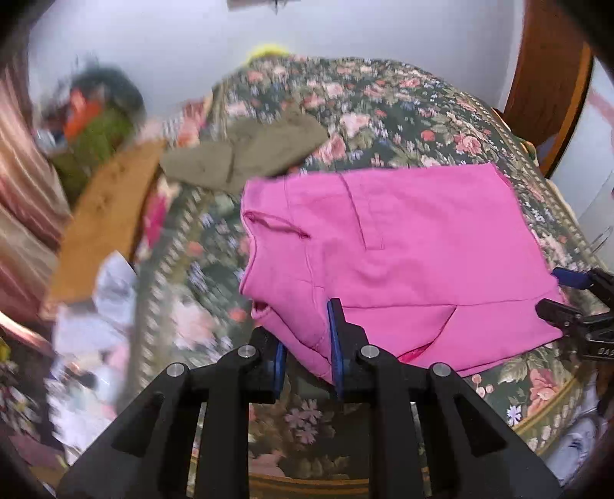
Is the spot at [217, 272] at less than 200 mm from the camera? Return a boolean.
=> False
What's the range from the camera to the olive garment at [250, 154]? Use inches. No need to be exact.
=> Looks like 17 in.
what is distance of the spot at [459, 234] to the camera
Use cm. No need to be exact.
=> It's roughly 17 cm from the lens.
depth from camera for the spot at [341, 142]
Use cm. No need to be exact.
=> About 32 cm.
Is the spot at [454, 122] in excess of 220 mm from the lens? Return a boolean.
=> True
